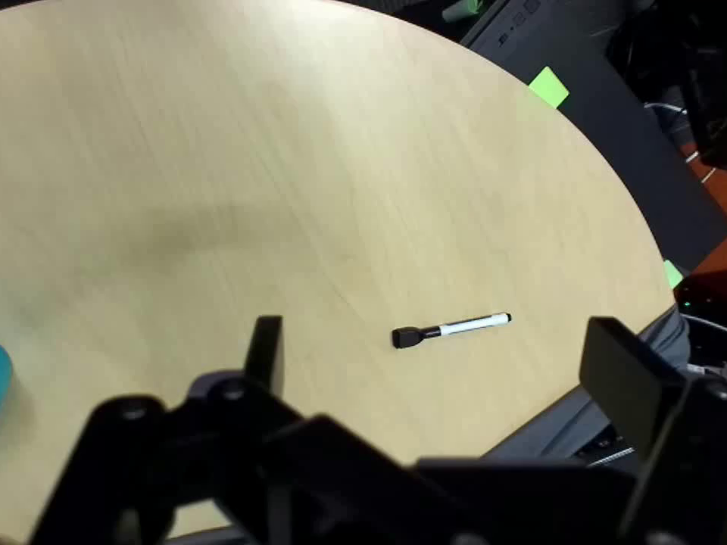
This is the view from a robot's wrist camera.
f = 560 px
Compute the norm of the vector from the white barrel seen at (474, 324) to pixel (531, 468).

about 18.9 in

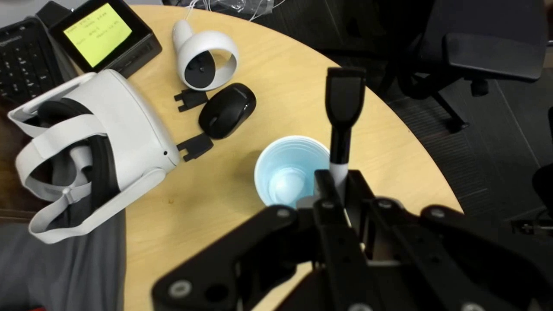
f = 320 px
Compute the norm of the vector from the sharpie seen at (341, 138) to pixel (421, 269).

about 3.5 in

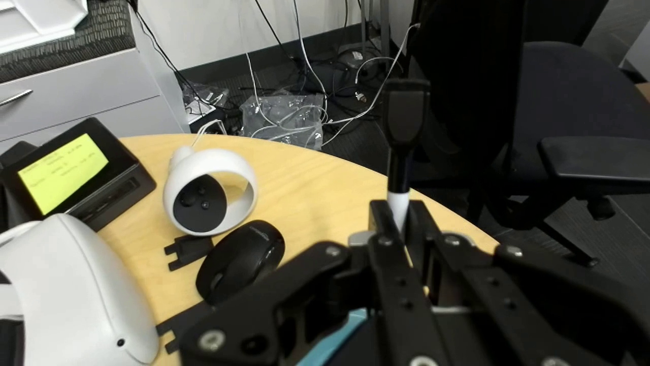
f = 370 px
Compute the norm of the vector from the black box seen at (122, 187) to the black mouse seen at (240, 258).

about 6.4 in

